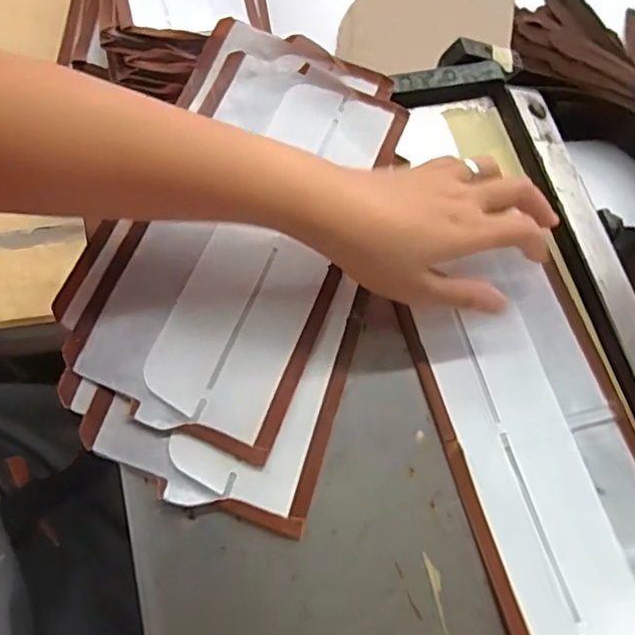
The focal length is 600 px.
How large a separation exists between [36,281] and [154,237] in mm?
172

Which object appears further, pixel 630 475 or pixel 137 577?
pixel 630 475

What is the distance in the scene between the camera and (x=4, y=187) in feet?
0.870

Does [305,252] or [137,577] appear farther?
[305,252]

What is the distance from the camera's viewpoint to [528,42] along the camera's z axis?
1.872 feet

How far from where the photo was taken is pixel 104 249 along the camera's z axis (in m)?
0.336

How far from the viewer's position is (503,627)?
330mm

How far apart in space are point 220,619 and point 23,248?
12.30 inches

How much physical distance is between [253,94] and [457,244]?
0.555 ft

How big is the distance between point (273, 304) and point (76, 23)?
27.5cm

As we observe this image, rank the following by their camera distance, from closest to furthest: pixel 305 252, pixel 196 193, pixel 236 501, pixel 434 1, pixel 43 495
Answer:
pixel 196 193, pixel 236 501, pixel 305 252, pixel 43 495, pixel 434 1

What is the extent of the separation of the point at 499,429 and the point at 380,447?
67 mm

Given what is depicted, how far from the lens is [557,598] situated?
1.095 ft

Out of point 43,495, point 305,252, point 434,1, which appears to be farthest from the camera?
point 434,1

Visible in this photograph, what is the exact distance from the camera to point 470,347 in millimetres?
360

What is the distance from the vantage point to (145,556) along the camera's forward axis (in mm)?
306

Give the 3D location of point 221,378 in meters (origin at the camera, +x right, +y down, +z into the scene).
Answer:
(-0.054, 0.031, 0.326)

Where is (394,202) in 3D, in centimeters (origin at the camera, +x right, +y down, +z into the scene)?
(3.7, -5.8, 29.5)

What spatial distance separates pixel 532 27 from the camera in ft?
1.893

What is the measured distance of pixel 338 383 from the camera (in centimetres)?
34.3

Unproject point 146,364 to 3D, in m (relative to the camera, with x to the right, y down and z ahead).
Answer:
(-0.092, 0.024, 0.316)

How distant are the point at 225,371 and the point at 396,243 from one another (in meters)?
0.115

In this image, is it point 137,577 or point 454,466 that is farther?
point 454,466
